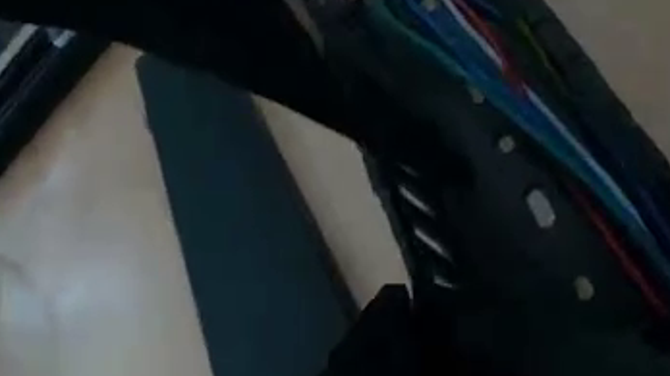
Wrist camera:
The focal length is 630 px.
**Question:** Looking at this photo, is point (601, 188) farther from the camera than point (126, 346)? Format: JSON
**Answer:** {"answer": false}

**Question:** I need to know which of point (58, 116) and point (501, 267) is farther from the camera. Format: JSON
**Answer:** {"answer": "point (58, 116)"}

**Question:** Give me the direct distance from point (392, 236) to point (97, 189). (Unit: centimeters) Format: JSON
**Answer:** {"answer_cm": 18.2}

**Question:** Looking at this photo, what's the depth of point (560, 164) (centimeters)? Format: JSON
**Answer:** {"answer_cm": 14.5}

**Question:** Which one is deeper in the image, point (97, 189) or point (392, 236)? Format: JSON
**Answer:** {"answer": "point (97, 189)"}

**Question:** Checking: how far is point (58, 116) from point (126, 346) (centimeters)? Format: JSON
**Answer:** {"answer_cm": 19.6}

